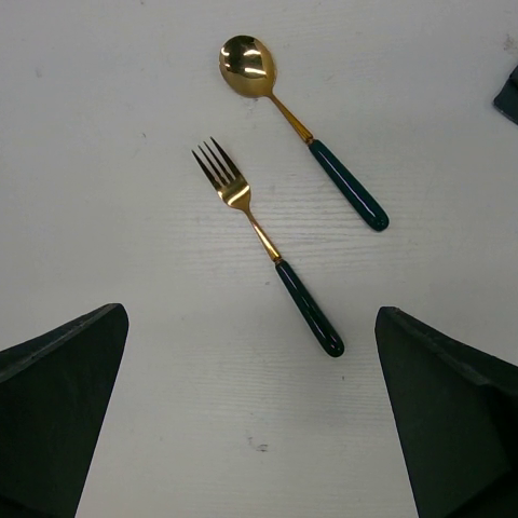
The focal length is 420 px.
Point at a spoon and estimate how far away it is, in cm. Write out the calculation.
Pixel: (247, 67)
Endpoints: (226, 41), (386, 227)
Apparent span = sqrt((386 - 226)^2 + (227 - 41)^2) = 245 px
True span: about 18.5 cm
Distance from the camera = focal length * true span / apparent span = 420 * 18.5 / 245 = 31.7 cm
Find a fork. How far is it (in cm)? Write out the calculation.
Pixel: (229, 182)
Endpoints: (206, 149), (343, 351)
Apparent span = sqrt((343 - 206)^2 + (351 - 149)^2) = 244 px
True span: about 19.0 cm
Distance from the camera = focal length * true span / apparent span = 420 * 19.0 / 244 = 32.7 cm
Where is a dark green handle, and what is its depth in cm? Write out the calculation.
Pixel: (346, 182)
Endpoints: (311, 143), (385, 228)
Apparent span = sqrt((385 - 311)^2 + (228 - 143)^2) = 113 px
True span: about 8.5 cm
Distance from the camera = focal length * true span / apparent span = 420 * 8.5 / 113 = 31.6 cm
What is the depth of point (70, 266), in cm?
35.6
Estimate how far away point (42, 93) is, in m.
0.359
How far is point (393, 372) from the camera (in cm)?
13.1
